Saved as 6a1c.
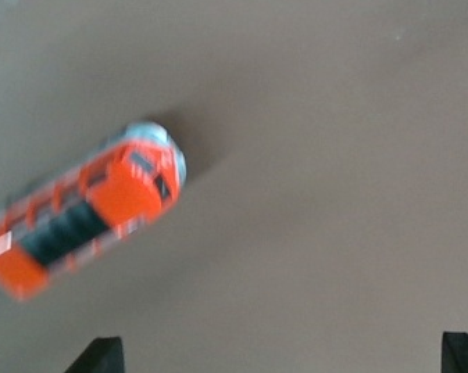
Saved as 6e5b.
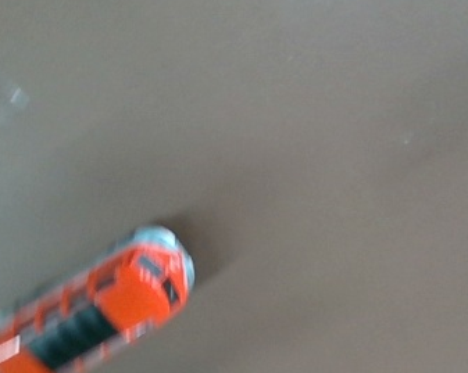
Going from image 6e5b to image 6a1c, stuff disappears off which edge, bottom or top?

top

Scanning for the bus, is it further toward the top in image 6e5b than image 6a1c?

no

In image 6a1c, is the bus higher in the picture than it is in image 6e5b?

yes

